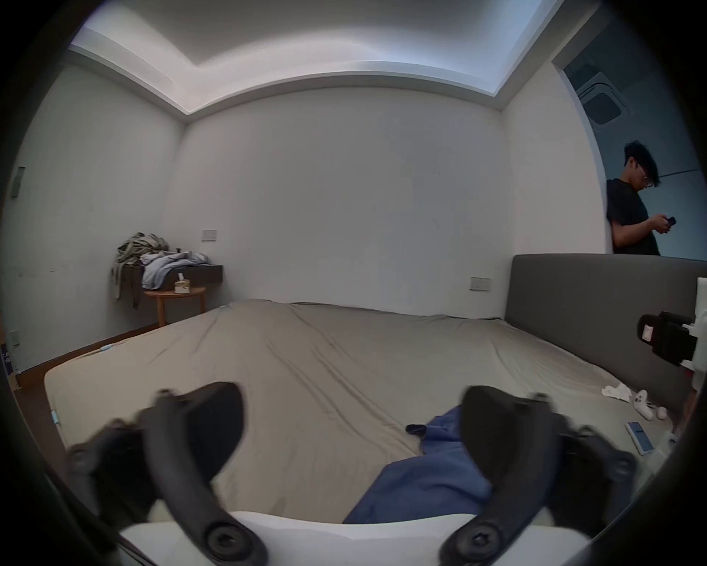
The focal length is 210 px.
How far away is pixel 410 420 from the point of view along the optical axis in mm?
400

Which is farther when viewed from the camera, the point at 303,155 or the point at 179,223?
the point at 179,223

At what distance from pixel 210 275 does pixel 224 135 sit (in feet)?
4.418

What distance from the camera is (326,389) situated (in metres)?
0.514

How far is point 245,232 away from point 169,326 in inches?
37.88

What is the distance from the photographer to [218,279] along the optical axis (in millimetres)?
1472

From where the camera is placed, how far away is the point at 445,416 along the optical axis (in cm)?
39.9

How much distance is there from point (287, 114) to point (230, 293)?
5.239 ft

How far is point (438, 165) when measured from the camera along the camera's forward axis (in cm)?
131.2

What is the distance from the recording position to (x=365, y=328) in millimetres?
1069

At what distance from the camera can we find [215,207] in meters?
1.487

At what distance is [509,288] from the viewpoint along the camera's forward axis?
1.294 metres

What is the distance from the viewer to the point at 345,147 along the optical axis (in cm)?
136.1

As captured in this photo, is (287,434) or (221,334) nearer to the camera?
(287,434)

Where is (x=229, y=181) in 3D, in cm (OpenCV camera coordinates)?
(-105.3, -86.2, 145.7)

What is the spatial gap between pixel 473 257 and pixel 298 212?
1.311 m

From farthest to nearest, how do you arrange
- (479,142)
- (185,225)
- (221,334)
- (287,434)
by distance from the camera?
(185,225), (479,142), (221,334), (287,434)

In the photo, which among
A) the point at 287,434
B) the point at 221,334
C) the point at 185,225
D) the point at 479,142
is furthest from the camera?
the point at 185,225

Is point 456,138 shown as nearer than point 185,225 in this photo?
Yes

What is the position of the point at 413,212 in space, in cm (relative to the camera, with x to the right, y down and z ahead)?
(41.5, -49.2, 136.7)

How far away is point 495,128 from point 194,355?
2457 mm

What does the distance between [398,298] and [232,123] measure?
2.184 metres

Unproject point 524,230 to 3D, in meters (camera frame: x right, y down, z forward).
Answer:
(1.252, -0.390, 1.180)
